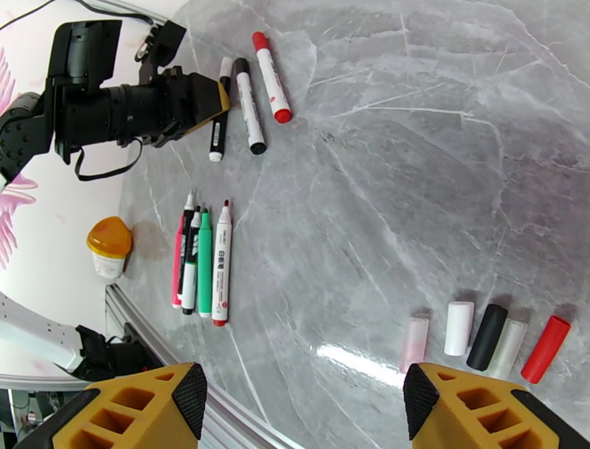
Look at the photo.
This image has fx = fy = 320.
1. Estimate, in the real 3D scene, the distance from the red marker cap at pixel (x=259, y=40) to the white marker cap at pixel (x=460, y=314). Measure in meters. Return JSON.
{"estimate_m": 0.335}
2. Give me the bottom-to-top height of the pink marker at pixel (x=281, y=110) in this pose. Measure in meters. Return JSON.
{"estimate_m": 0.016}
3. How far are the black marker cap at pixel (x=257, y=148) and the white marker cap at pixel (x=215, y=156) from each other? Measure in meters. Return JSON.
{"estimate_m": 0.077}
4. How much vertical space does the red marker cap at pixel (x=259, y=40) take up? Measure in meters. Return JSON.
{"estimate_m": 0.016}
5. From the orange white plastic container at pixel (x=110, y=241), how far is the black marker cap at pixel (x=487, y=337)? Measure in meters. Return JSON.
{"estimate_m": 0.590}
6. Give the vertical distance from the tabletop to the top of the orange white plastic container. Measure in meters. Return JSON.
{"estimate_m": 0.081}
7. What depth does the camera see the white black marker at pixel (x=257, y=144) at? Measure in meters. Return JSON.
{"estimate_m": 0.292}
